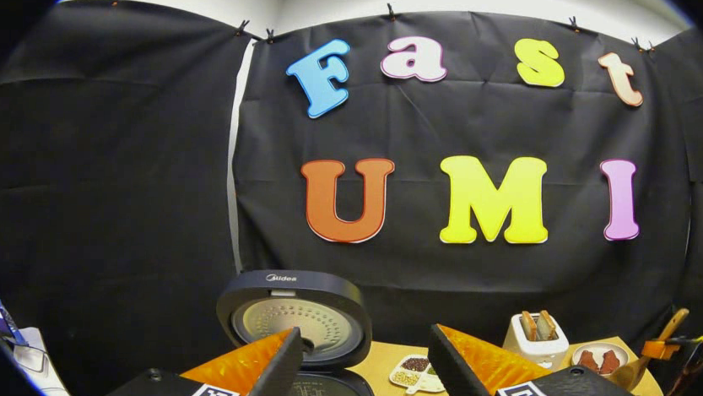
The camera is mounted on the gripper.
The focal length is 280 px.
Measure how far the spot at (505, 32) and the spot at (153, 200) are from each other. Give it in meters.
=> 1.395m
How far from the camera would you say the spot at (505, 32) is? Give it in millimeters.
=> 703mm
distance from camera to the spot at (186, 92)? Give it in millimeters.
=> 768mm
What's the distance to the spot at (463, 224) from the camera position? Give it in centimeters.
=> 75.3cm
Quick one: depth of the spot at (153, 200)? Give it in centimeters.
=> 69.8cm
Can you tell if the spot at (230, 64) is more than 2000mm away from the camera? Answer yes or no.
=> No
